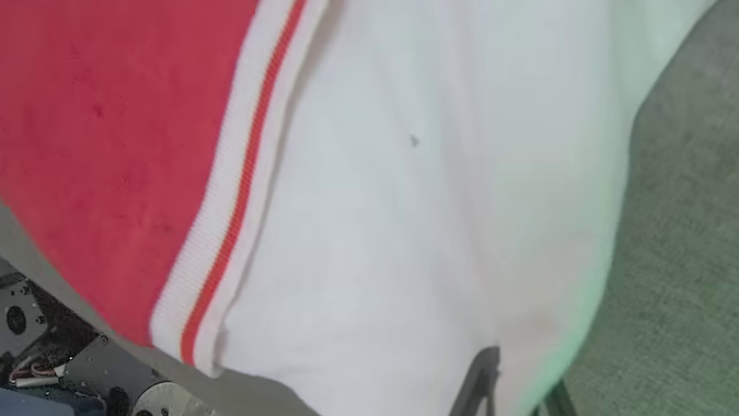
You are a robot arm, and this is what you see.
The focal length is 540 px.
Question: Please give distance of pixel [526, 88] from pixel [368, 126]. Report lengths in cm. Format: JSON
Answer: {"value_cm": 3.6}

Question: Which object lies further away from the lens, pixel [696, 343] or pixel [310, 358]? Format: JSON
Answer: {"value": "pixel [310, 358]"}

Question: What's the distance from my viewpoint to pixel [526, 88] (cm)? Format: JSON
Answer: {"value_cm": 10.2}

Question: Estimate the true distance between pixel [369, 67] and pixel [696, 343]. Report lengths in cm. Format: JSON
Answer: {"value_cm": 9.2}

Question: What's the depth of pixel [369, 67] in this frame (cm)? Format: JSON
Answer: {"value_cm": 12.2}

Question: What's the distance between pixel [612, 407] and pixel [377, 146] (cm)? Format: JSON
Answer: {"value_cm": 7.9}

Question: Tell me how far into the scene pixel [377, 146] sits, measured from the camera. Report lengths in cm. Format: JSON
Answer: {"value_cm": 12.3}

